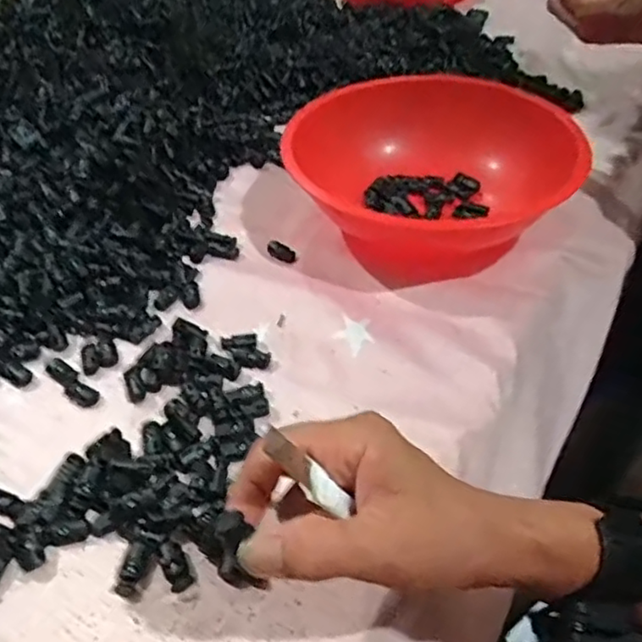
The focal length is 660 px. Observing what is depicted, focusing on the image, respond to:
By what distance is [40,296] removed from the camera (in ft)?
1.658

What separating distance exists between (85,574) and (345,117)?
1.397 ft

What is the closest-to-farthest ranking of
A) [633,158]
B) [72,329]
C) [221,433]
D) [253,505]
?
[253,505], [221,433], [72,329], [633,158]

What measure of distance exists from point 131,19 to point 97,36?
0.188ft

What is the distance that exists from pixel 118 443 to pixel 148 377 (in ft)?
0.191

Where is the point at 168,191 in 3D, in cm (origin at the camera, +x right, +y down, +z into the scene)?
(-14.0, -11.9, 60.4)

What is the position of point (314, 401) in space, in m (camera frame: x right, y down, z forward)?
(-0.004, 0.055, 0.453)

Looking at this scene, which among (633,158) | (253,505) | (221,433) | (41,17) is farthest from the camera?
(41,17)

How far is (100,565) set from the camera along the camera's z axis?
1.210ft

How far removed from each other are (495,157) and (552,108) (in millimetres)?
60

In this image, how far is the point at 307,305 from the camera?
0.512 metres

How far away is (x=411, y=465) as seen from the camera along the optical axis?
28.5cm

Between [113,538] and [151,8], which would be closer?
[113,538]

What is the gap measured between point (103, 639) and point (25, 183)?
42.9 cm

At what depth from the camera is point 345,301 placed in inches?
20.28

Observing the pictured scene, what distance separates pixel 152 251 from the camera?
55.5 centimetres

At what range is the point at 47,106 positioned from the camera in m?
0.688

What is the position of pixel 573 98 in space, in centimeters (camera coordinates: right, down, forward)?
(27.3, -24.0, 71.8)

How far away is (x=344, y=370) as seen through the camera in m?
0.471

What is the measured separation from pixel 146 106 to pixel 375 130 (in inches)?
8.85

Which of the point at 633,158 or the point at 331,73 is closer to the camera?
the point at 633,158

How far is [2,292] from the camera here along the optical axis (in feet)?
1.650

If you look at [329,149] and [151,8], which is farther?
[151,8]
